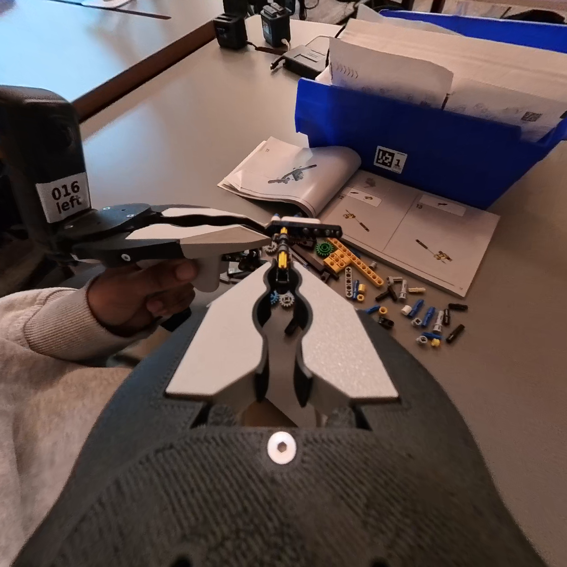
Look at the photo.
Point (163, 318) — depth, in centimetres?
~24.7 centimetres
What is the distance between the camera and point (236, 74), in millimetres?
~543 millimetres
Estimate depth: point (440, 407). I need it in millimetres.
~61 millimetres
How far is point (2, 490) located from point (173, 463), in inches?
~7.1 inches
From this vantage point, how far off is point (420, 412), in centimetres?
~6.0 centimetres
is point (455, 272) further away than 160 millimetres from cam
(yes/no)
Yes
